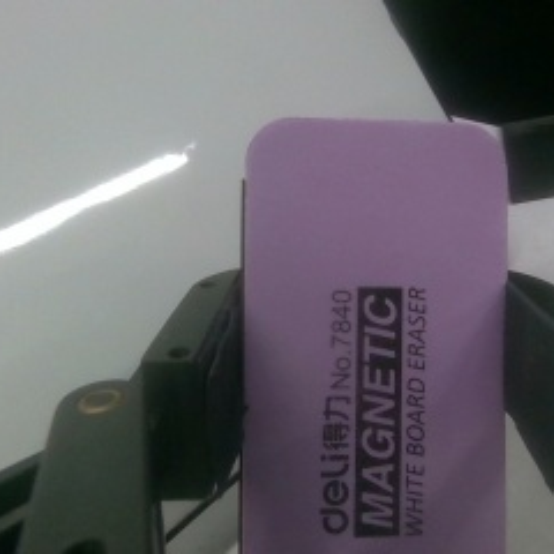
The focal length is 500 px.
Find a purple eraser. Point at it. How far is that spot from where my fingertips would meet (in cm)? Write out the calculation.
Where the fingertips would meet: at (366, 305), depth ≈ 11.2 cm
Purple eraser: at (377, 225), depth ≈ 8.3 cm
Ahead = object depth - fingertip depth = 8.3 - 11.2 = -2.9 cm
Right of the fingertips ≈ -0.1 cm
Down from the fingertips ≈ -1.5 cm
Straight-line distance = sqrt(ahead^2 + right^2 + down^2) = sqrt((-2.9)^2 + (-0.1)^2 + (-1.5)^2) = 3.3 cm
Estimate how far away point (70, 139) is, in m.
0.186
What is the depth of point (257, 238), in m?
0.083
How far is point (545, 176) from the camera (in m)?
0.144
